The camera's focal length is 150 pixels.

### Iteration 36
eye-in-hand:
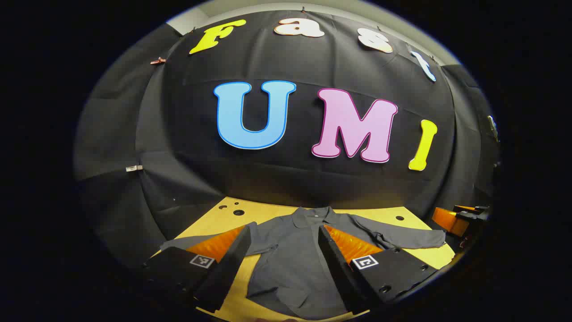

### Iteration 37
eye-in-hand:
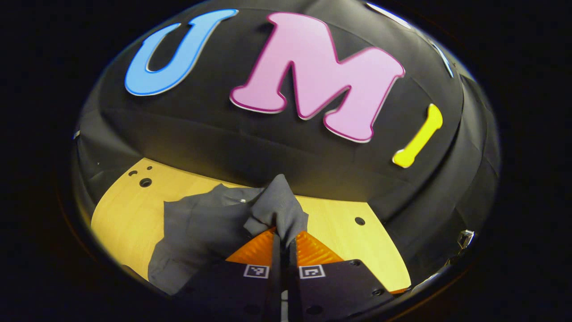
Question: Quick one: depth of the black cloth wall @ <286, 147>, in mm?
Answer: 352 mm.

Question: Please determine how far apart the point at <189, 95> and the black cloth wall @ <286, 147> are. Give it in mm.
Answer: 284 mm.

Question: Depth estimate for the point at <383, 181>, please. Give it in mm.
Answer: 460 mm.

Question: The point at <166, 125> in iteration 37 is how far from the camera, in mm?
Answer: 286 mm.

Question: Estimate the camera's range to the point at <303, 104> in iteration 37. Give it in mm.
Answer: 268 mm.

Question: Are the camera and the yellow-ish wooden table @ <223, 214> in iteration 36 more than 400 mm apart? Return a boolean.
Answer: True

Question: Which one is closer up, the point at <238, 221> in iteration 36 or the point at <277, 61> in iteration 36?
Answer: The point at <277, 61> in iteration 36.

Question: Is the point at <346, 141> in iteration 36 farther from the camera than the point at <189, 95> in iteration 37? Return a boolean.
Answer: True

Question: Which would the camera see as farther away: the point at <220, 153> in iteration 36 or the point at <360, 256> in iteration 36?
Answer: The point at <220, 153> in iteration 36.

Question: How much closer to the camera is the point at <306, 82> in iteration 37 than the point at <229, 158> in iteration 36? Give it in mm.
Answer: 381 mm.

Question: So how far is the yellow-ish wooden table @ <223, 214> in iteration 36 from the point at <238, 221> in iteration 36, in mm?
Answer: 97 mm.

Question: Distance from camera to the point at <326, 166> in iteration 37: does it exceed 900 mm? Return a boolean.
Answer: False

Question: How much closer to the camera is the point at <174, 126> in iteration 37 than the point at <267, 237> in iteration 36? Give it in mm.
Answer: 173 mm.

